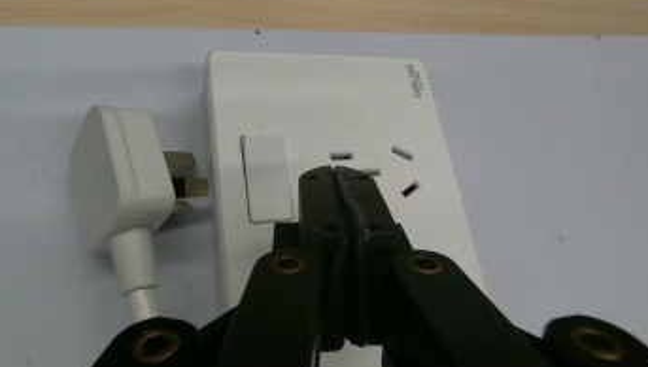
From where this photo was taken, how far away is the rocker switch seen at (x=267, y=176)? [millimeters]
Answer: 130 millimeters.
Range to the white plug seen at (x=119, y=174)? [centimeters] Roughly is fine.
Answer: 11 centimeters.
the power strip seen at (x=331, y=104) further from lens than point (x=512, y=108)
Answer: No.
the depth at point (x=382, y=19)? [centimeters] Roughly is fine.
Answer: 24 centimeters.
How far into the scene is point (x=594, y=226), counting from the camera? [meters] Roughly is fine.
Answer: 0.20 meters.
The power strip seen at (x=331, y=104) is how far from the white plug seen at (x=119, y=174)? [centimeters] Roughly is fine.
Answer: 8 centimeters.
